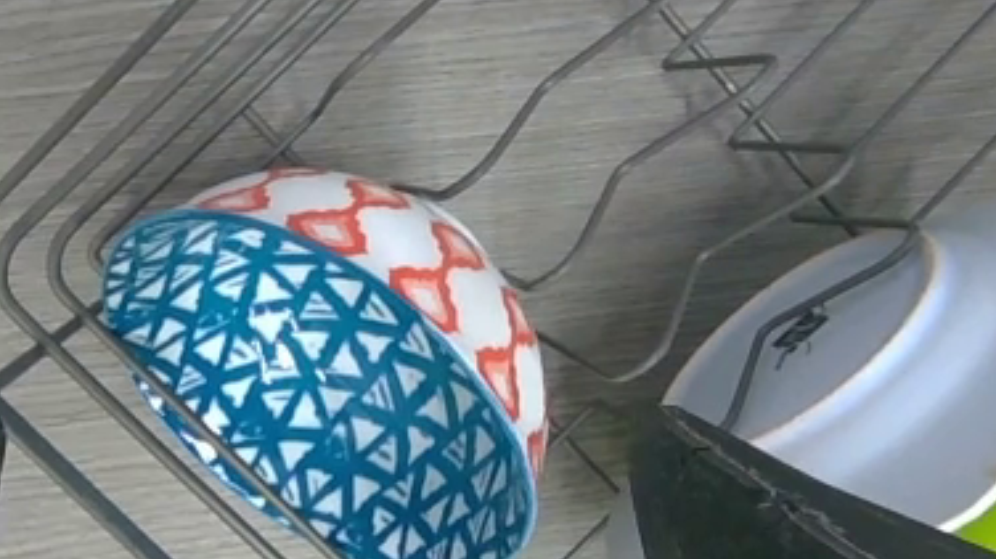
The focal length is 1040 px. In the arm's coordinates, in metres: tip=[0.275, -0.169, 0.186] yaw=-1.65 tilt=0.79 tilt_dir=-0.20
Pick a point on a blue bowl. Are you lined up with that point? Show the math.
Blue bowl: at (348, 366)
Where the gripper would land if it went straight down: (267, 314)
Gap right in the image ≈ 0.022 m
Gap up in the image ≈ -0.014 m
Image right, in the arm's axes = (cos(yaw), sin(yaw)) = (cos(-1.65), sin(-1.65)) = (-0.079, -0.997)
Image up, in the arm's axes = (-sin(yaw), cos(yaw)) = (0.997, -0.079)
Move = gap right × image right + gap up × image up = 0.022 × (-0.079, -0.997) + (-0.014) × (0.997, -0.079) = (-0.016, -0.021) m
New position = tip + move = (0.275, -0.169) + (-0.016, -0.021) = (0.259, -0.190) m
Distance to move = √((-0.016)² + (-0.021)²) = 0.026 m
Lined up (within 0.02 m)? 0.026 ≥ 0.02, so no
